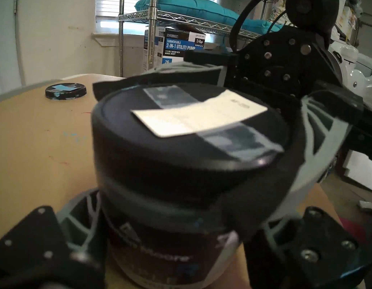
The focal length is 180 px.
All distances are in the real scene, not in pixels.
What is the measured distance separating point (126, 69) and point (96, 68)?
179 millimetres

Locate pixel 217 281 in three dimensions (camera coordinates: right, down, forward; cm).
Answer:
(1.7, 7.3, 8.7)

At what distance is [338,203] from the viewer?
1229mm

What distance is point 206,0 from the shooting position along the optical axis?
0.698 m

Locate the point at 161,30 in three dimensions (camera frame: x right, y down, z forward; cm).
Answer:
(-9.7, -44.7, 64.0)

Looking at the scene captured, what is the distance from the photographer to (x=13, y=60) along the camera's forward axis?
691mm

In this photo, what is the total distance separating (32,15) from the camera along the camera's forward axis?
622 millimetres

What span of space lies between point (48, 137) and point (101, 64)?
3.143 feet

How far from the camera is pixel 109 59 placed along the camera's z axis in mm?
952

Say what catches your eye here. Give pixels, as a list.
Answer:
- paint jar (161, 265)

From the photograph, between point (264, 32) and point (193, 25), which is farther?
point (264, 32)

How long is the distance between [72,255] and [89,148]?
13.3 cm

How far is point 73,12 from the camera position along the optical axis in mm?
730

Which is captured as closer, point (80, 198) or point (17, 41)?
point (80, 198)

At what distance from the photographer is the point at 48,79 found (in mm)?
822

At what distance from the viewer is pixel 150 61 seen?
647 mm

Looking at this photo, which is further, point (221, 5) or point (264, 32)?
point (221, 5)

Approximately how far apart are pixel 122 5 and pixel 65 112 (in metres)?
0.891
